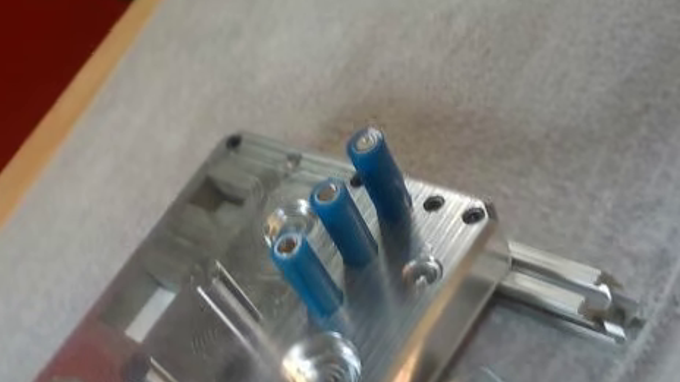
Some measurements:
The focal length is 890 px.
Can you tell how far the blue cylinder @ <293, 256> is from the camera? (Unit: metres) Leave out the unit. 0.394
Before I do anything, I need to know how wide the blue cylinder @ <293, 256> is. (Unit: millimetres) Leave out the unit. 17
